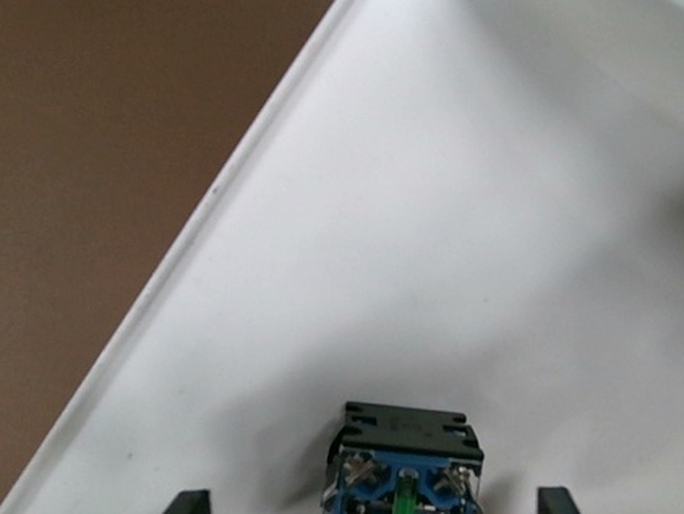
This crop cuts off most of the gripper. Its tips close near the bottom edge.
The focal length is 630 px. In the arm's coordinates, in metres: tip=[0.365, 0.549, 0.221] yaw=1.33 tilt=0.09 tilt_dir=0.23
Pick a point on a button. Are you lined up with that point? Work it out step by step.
Button: at (399, 511)
Where the gripper would land: (374, 504)
Offset right in the image: about 0.005 m
Offset up in the image: about 0.012 m
Image right, in the arm's axes = (cos(yaw), sin(yaw)) = (cos(1.33), sin(1.33)) = (0.238, 0.971)
Image up, in the arm's axes = (-sin(yaw), cos(yaw)) = (-0.971, 0.238)
Move = offset right * image right + offset up * image up = 0.005 * (0.238, 0.971) + 0.012 * (-0.971, 0.238) = (-0.010, 0.008) m
New position = tip + move = (0.365, 0.549) + (-0.010, 0.008) = (0.355, 0.557) m
Distance to move = sqrt((-0.010)^2 + 0.008^2) = 0.013 m
Lined up (within 0.02 m)? 0.013 < 0.02, so yes
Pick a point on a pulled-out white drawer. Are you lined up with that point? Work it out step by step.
Pulled-out white drawer: at (380, 209)
Where the gripper would land: (374, 504)
Offset right in the image: about 0.003 m
Offset up in the image: about 0.076 m
Image right, in the arm's axes = (cos(yaw), sin(yaw)) = (cos(1.33), sin(1.33)) = (0.238, 0.971)
Image up, in the arm's axes = (-sin(yaw), cos(yaw)) = (-0.971, 0.238)
Move = offset right * image right + offset up * image up = 0.003 * (0.238, 0.971) + 0.076 * (-0.971, 0.238) = (-0.073, 0.021) m
New position = tip + move = (0.365, 0.549) + (-0.073, 0.021) = (0.292, 0.570) m
Distance to move = sqrt((-0.073)^2 + 0.021^2) = 0.076 m
Lined up (within 0.02 m)? 0.076 >= 0.02, so no
